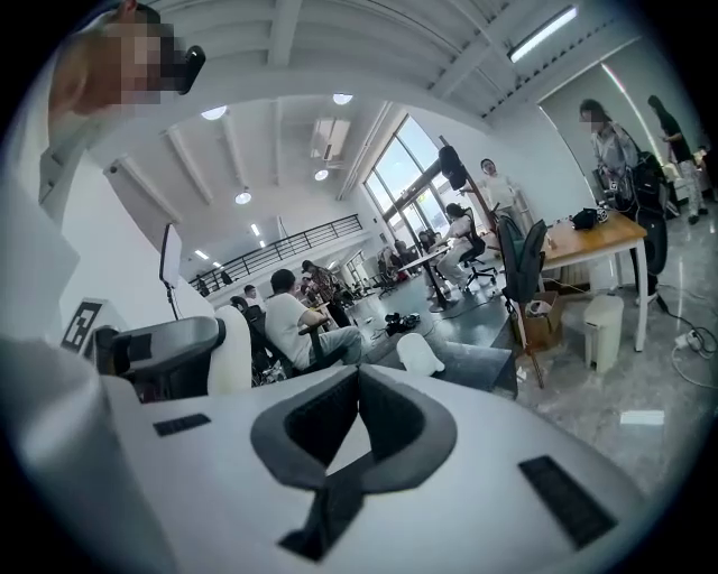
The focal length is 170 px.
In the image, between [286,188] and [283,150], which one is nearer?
[283,150]

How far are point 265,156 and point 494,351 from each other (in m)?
6.731

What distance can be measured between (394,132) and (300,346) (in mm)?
5745

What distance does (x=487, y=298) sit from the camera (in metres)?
1.662

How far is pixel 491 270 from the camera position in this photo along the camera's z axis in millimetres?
2210

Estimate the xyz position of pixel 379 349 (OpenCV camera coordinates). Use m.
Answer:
(0.093, 0.273, 0.678)

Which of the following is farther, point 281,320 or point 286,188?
point 286,188

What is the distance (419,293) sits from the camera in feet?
11.106

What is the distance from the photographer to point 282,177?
17.338 ft

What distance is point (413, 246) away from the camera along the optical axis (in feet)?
17.503

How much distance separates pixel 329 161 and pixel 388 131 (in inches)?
87.63

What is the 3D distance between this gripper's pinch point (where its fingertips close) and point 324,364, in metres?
1.144

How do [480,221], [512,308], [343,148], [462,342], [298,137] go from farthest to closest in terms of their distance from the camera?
[343,148]
[298,137]
[480,221]
[462,342]
[512,308]

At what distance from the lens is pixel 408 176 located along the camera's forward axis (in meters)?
4.359

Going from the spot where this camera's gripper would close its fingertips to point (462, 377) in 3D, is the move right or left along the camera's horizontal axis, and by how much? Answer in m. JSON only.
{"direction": "right", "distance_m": 0.244}

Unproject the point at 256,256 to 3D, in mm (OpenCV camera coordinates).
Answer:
(-3586, -988, 5476)

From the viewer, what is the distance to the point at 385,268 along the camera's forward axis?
534.7 cm

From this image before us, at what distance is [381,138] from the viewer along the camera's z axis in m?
4.081

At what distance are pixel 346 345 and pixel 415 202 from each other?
482.6 cm

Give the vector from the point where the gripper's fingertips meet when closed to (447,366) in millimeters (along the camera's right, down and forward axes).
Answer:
(237, 158, 275)

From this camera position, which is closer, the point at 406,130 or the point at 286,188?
the point at 406,130

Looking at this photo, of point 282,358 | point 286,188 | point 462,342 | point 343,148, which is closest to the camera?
point 282,358

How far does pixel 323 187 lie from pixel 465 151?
5.032 metres

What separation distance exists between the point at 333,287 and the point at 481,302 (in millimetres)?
2192

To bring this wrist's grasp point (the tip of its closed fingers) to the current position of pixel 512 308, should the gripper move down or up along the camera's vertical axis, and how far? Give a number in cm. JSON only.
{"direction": "down", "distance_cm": 9.4}

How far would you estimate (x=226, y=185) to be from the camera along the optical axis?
4596 millimetres

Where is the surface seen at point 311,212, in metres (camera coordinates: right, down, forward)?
(-1.742, -2.712, 6.031)
